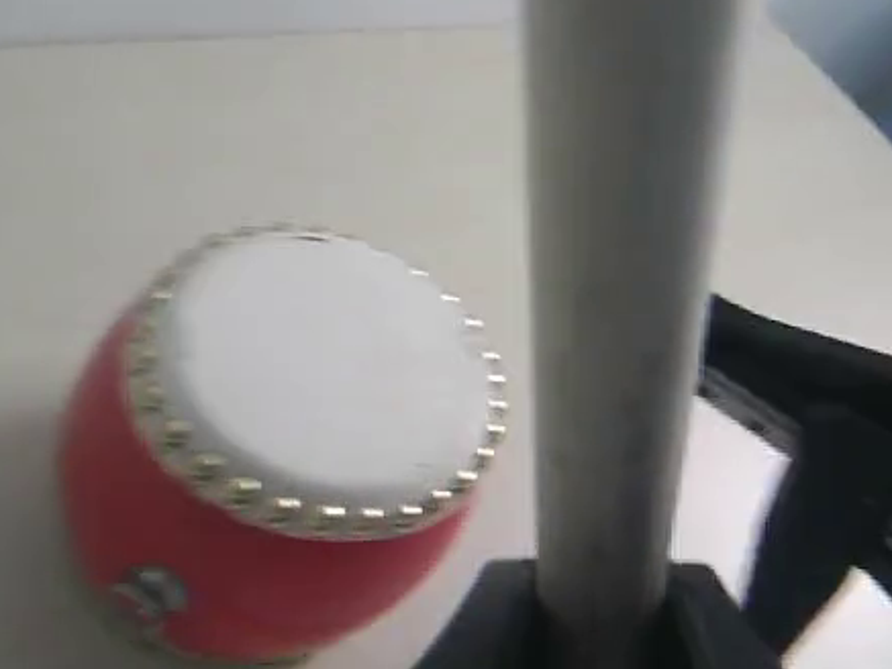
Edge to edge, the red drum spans 12.5 cm.
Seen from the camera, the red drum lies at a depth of 30.5 cm.
